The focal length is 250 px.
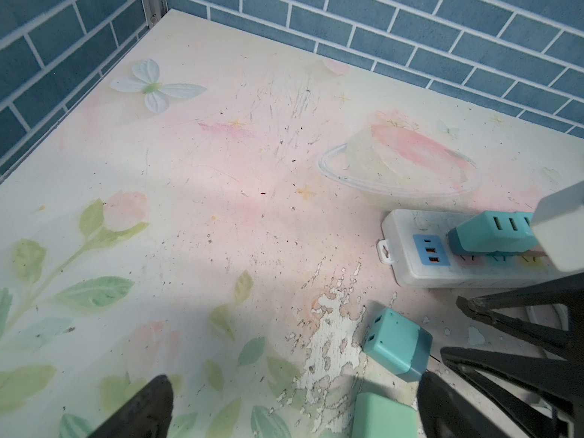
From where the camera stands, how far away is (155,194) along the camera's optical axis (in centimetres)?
27.8

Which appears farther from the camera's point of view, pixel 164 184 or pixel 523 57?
pixel 523 57

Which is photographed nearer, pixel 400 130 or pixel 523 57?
pixel 400 130

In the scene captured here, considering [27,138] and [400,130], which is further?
[400,130]

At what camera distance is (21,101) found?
31.6 centimetres

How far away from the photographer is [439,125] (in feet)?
1.542

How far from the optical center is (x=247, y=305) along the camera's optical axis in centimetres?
23.0

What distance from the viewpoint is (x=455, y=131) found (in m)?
0.470

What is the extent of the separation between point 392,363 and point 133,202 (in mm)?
290

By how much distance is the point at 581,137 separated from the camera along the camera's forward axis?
59.7cm

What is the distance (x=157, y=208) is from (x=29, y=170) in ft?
0.440

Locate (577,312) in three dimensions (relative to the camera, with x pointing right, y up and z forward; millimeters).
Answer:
(185, -57, 158)

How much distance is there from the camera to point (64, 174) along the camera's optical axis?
27.2 centimetres

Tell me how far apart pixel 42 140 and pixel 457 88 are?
71.5cm

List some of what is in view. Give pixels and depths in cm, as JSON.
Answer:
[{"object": "green plug", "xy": [382, 419], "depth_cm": 17.5}]

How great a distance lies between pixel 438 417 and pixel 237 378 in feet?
0.544

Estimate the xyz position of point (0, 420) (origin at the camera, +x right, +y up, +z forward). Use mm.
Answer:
(-196, -126, 158)

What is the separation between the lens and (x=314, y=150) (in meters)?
0.365
